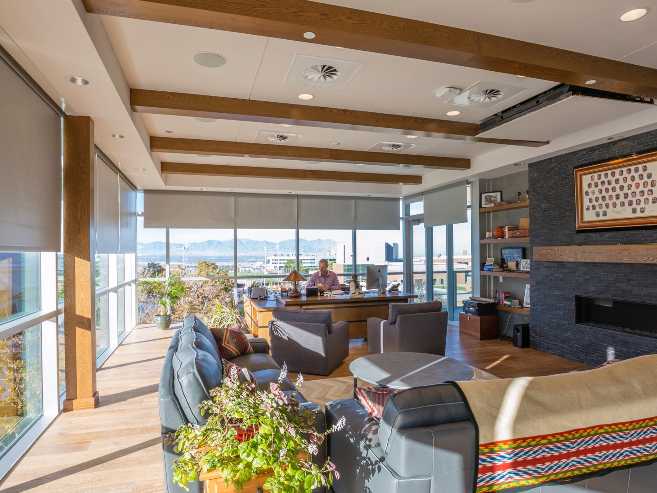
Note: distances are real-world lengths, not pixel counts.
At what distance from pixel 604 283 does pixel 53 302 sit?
238 inches

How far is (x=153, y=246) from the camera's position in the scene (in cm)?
810

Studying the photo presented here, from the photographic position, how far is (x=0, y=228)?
103 inches

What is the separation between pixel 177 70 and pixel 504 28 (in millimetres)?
2505

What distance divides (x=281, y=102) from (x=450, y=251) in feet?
17.1

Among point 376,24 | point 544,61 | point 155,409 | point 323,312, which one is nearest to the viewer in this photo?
point 376,24

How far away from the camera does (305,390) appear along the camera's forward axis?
429cm

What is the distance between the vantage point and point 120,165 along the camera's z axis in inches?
236

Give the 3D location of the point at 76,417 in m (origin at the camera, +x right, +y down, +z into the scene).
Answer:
(-2.20, 1.50, 3.60)

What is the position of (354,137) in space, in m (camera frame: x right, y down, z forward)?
(0.35, -1.45, 5.60)

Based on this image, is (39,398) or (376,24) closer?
(376,24)

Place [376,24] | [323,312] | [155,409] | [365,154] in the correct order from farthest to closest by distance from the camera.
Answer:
[365,154]
[323,312]
[155,409]
[376,24]

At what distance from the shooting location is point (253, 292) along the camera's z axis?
637 centimetres

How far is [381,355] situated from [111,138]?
11.8ft

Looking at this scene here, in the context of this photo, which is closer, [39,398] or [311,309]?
[39,398]

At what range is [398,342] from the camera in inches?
204

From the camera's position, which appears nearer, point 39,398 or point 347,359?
point 39,398

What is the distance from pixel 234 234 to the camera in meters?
8.46

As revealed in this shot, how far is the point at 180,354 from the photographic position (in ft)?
7.93

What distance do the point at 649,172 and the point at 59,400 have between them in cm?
636

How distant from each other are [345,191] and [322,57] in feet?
17.6

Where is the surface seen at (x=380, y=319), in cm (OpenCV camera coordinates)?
(70, 99, 561)

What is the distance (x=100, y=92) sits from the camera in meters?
3.21
